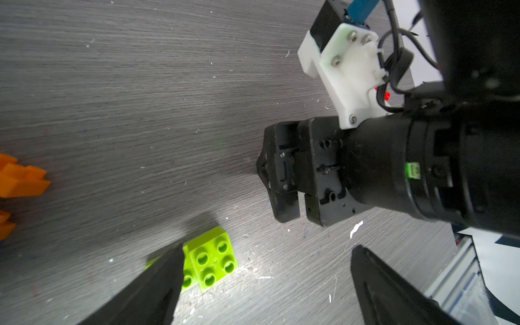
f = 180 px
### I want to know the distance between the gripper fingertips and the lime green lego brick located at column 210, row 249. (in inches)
2.6

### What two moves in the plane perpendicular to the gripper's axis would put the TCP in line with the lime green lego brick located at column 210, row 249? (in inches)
left: 1.7 and down: 1.5

